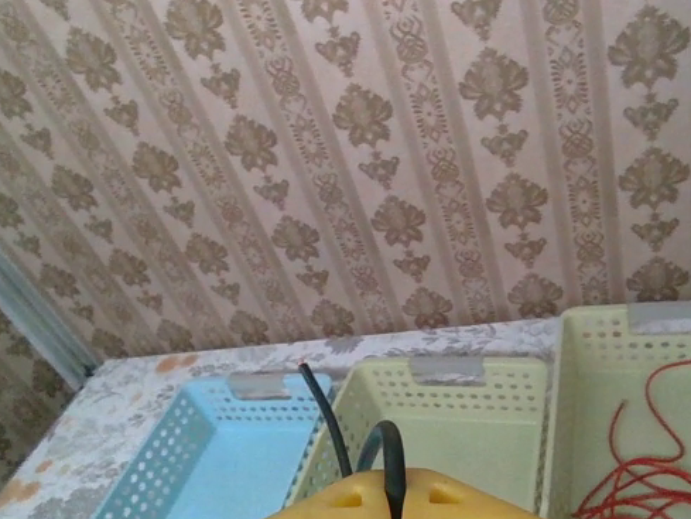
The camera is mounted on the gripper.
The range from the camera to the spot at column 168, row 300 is 33.7 inches.
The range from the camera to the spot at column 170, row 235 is 30.6 inches.
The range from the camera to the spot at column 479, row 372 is 21.1 inches.
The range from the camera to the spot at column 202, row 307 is 33.3 inches.
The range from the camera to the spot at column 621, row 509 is 17.4 inches.
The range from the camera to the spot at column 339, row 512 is 2.9 inches.
